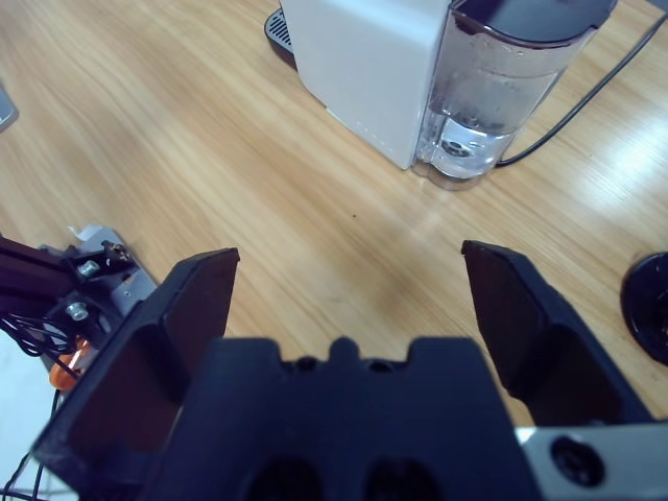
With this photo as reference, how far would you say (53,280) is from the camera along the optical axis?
259 mm

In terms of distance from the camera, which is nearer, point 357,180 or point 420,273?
point 420,273

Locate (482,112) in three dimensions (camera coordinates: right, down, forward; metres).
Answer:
(0.102, -0.112, 0.225)

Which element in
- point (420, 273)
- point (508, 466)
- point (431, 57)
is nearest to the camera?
point (508, 466)

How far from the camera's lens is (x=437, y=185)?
1.074 feet

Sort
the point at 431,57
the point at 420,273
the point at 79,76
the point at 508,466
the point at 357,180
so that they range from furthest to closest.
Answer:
the point at 79,76 > the point at 357,180 > the point at 420,273 > the point at 431,57 > the point at 508,466

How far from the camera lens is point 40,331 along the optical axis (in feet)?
0.870

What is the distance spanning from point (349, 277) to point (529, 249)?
0.178 m

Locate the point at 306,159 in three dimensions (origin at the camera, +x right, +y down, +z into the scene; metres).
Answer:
(-0.041, -0.120, 0.350)

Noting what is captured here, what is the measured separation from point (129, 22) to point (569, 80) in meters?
0.597

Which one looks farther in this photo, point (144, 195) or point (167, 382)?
point (144, 195)

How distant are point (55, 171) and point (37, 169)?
30mm

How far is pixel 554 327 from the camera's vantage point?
0.071 m

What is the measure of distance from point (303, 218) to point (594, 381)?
0.958 feet

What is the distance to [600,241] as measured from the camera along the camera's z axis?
299 millimetres

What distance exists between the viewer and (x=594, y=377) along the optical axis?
0.063 m

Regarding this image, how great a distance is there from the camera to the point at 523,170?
1.071 ft

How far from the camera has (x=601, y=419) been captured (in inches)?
2.34

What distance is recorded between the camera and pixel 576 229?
305 millimetres

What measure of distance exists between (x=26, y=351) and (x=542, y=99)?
1.529 ft

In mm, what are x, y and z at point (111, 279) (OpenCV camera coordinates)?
(-227, 14, 302)

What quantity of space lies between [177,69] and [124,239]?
0.785ft

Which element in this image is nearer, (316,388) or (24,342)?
(316,388)
